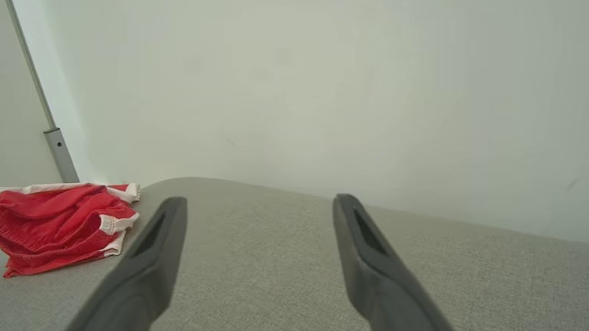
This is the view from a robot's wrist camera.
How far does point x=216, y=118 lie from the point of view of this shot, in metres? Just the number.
0.731

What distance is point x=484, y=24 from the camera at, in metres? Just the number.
0.451

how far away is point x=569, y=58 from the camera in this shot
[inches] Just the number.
16.5

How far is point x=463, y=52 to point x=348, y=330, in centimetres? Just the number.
37.4

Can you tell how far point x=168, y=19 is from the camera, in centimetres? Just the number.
71.1

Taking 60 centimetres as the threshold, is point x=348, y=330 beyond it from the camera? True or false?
false

